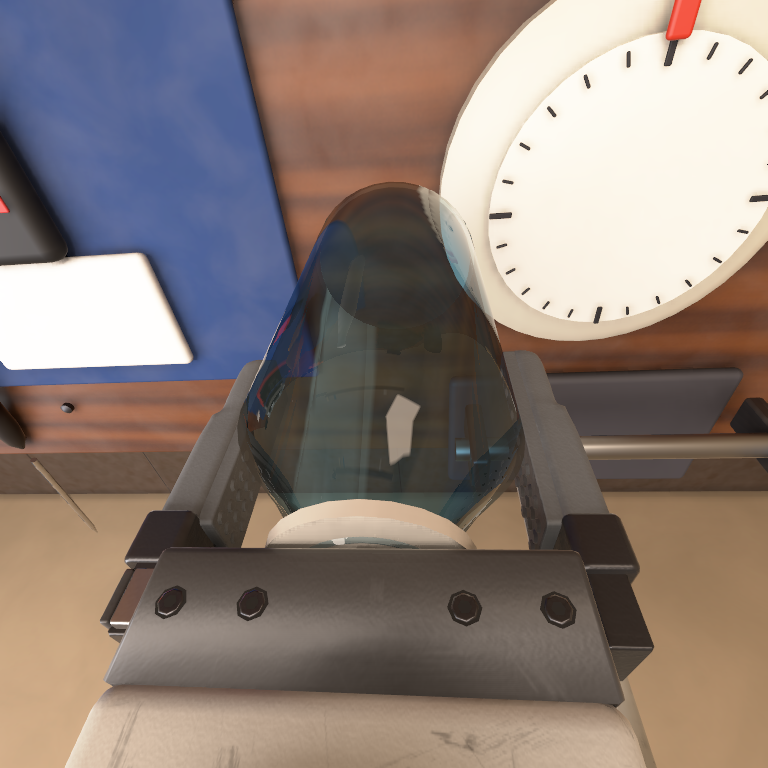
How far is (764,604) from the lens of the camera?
130.9 centimetres

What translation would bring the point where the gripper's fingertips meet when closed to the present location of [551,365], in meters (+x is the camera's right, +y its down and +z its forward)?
(0.131, -0.012, 0.202)

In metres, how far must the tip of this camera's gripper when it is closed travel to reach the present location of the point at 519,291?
0.163

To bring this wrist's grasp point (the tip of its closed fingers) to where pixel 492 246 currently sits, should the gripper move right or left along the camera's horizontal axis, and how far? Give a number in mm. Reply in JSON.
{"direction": "right", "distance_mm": 61}

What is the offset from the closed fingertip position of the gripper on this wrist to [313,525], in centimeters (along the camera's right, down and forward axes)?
(-1.3, 2.5, -6.3)

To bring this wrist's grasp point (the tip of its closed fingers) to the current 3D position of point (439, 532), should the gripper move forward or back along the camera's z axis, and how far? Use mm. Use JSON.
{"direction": "back", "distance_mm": 64}

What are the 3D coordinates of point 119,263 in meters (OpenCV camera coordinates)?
(-0.173, -0.079, 0.276)

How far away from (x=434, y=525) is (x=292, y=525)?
0.023m

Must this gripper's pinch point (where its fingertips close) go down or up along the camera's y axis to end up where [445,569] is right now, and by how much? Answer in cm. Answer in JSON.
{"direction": "down", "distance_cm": 3.1}

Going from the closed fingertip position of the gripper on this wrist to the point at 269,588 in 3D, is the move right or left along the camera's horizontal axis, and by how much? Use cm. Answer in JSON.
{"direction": "left", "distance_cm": 1.9}

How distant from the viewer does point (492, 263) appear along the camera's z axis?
256mm

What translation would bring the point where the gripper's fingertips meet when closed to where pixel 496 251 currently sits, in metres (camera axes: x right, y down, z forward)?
(0.064, -0.074, 0.114)

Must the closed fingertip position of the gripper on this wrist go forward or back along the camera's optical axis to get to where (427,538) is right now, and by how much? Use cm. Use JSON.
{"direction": "back", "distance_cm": 6.2}

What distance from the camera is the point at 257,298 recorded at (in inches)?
11.77

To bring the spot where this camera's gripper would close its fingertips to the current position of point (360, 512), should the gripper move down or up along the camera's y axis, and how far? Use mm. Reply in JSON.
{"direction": "down", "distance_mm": 22}

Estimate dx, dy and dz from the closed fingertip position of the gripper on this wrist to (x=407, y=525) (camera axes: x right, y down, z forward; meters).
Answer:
(0.002, 0.024, -0.065)

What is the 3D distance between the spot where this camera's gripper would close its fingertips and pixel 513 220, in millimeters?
152

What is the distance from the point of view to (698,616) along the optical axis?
4.263 feet
